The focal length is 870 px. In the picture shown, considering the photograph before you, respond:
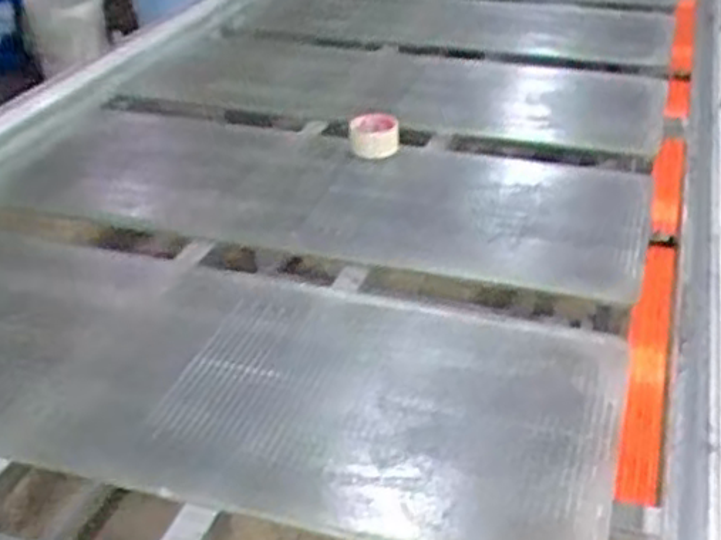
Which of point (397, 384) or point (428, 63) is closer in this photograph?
point (397, 384)

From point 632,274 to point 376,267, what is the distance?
37.9 centimetres

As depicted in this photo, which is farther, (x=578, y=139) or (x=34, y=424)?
(x=578, y=139)

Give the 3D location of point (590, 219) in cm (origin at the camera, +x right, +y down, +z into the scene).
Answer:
(37.6, -8.2, 140.3)

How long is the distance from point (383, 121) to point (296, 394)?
74.1 cm

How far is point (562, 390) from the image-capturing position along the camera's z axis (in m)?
1.030

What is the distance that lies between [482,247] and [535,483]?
49.0 centimetres

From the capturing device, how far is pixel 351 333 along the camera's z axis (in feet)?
3.700

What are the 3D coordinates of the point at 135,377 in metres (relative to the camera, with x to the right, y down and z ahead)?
(-0.262, 0.125, 1.029)

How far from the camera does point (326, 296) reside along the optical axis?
1212 millimetres

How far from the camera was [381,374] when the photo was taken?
1.047 metres

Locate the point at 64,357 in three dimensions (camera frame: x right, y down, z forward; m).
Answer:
(-0.356, 0.105, 1.067)

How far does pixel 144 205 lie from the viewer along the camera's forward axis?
1471mm

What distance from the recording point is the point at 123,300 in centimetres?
119.0

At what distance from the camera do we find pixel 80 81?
176.1 cm

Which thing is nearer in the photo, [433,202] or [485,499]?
[485,499]

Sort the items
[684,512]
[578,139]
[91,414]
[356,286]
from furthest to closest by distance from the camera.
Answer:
[578,139]
[356,286]
[91,414]
[684,512]

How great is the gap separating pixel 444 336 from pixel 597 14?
1.690 meters

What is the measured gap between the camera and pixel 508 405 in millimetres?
1017

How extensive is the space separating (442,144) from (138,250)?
0.656m

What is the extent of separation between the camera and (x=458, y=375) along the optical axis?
105.5 cm

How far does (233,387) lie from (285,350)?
9.0 cm

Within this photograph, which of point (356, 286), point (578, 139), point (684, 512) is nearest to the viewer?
point (684, 512)
